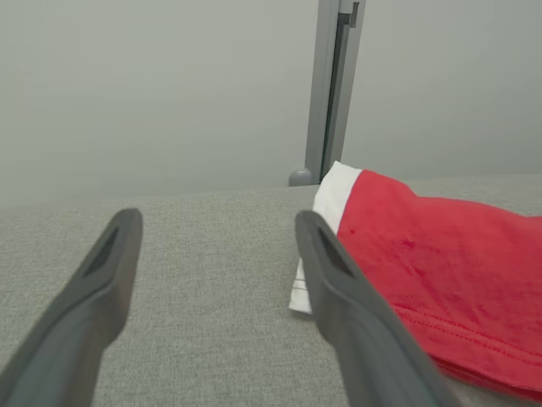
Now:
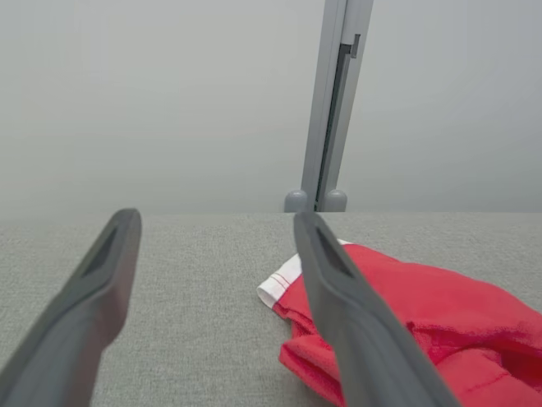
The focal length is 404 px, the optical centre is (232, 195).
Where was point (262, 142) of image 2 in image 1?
[263, 120]
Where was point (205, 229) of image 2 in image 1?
[213, 205]
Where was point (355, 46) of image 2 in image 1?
[354, 15]
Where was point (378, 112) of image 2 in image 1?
[380, 83]
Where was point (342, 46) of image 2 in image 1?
[340, 16]
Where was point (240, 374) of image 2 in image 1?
[264, 344]
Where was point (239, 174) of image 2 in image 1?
[240, 155]
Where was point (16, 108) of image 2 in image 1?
[8, 97]
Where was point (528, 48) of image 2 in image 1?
[530, 9]
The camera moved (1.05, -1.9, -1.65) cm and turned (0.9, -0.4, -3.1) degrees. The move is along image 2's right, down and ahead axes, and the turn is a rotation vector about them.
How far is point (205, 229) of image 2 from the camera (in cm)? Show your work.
Match in image 1: (213, 205)
Lens distortion: small
With the camera's turn undone = (213, 205) rotated by (-0.9, 0.4, 3.1) degrees = (215, 210)
Parallax in y = 210 - 229 = -19 px
Pixels from centre = 210 - 195 = 15 px
Depth = (focal length · move down - pixels from centre · move ahead) / parallax = (404 · (-1.9) - 15 · (-1.65)) / (-19) = (-767.6 - (-24.75)) / (-19) = -742.85 / (-19) = 39.1 cm
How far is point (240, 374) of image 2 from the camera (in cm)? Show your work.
Match in image 1: (264, 344)
Lens distortion: small
With the camera's turn undone = (264, 344) rotated by (-0.9, 0.4, 3.1) degrees = (259, 353)
Parallax in y = 353 - 374 = -21 px
Pixels from centre = 353 - 195 = 158 px
Depth = (focal length · move down - pixels from centre · move ahead) / parallax = (404 · (-1.9) - 158 · (-1.65)) / (-21) = (-767.6 - (-260.7)) / (-21) = -506.9 / (-21) = 24.1 cm
